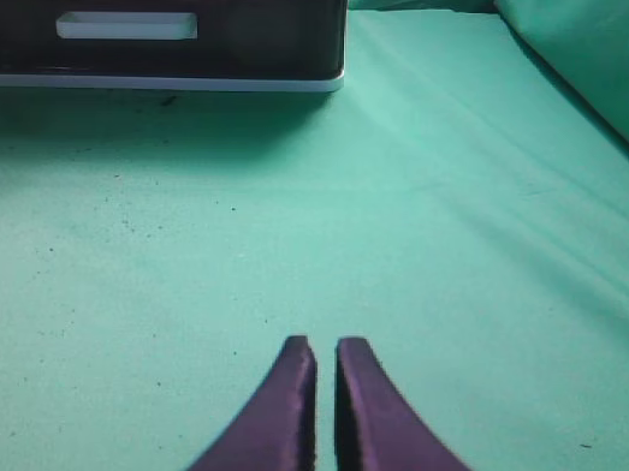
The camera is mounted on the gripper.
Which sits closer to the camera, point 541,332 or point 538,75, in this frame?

Point 541,332

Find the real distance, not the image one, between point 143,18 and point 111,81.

7 centimeters

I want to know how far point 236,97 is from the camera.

48 centimeters

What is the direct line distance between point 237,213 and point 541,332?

19 centimeters

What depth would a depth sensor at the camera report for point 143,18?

45 centimeters

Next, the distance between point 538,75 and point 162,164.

33 centimeters

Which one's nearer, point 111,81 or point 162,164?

Point 162,164

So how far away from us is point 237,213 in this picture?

37 centimeters

